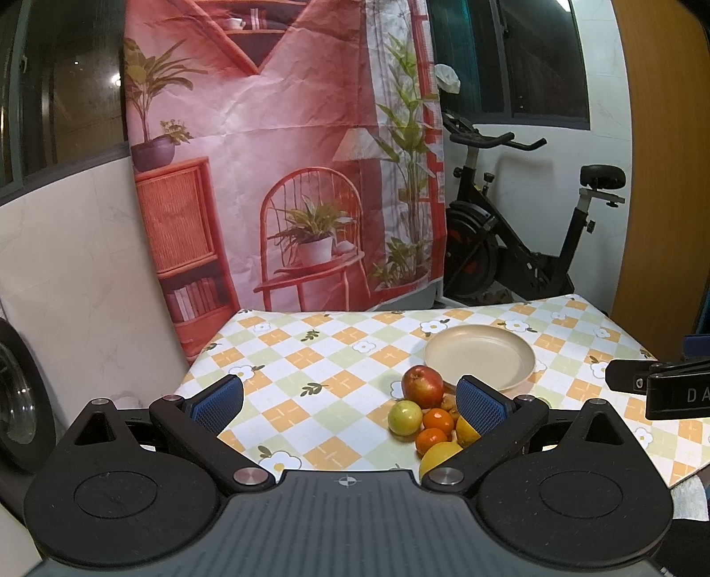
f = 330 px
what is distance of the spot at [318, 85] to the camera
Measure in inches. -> Approximately 36.7 inches.
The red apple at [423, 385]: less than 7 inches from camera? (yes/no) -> no
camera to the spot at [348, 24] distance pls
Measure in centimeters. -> Maybe 89.3 centimeters.
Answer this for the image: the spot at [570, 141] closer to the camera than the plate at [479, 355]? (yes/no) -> no
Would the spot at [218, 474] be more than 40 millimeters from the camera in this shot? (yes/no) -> yes
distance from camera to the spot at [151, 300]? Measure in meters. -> Maybe 1.079 meters.
